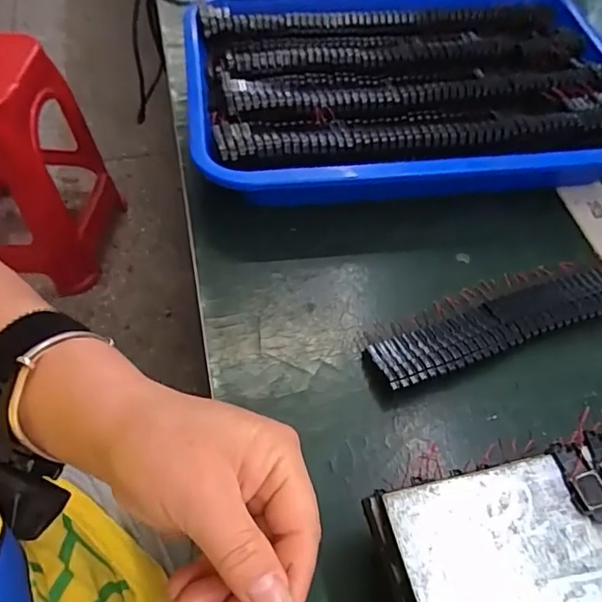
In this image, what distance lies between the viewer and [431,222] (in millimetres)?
434

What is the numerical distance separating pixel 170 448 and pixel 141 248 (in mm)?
1363

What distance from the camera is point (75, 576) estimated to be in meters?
0.287

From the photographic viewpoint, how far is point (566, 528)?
0.230 m

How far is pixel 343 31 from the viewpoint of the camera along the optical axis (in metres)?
0.533

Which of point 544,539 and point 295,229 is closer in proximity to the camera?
point 544,539

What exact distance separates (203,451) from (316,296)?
19.7 centimetres

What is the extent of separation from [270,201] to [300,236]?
36 millimetres

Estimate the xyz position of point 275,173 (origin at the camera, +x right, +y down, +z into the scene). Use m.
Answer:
(-0.017, -0.083, 0.399)

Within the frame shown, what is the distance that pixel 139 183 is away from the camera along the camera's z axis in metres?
1.738

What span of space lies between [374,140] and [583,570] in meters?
0.311

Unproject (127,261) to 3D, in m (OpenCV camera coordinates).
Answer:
(-0.452, -0.091, 1.490)

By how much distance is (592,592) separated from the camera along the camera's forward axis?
0.699 ft

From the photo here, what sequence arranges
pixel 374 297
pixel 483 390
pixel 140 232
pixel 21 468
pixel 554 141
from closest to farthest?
1. pixel 21 468
2. pixel 483 390
3. pixel 374 297
4. pixel 554 141
5. pixel 140 232

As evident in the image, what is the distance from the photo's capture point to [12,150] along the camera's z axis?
49.06 inches

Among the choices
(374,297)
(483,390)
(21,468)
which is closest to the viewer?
(21,468)

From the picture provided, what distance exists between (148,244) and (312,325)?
48.00 inches

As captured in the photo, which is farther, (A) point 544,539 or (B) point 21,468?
(B) point 21,468

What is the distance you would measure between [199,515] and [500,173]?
1.101 feet

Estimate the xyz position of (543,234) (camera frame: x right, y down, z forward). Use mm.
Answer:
(187, -47, 436)

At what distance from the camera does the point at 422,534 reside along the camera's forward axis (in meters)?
0.227

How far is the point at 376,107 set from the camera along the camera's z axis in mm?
457

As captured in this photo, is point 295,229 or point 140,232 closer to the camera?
point 295,229
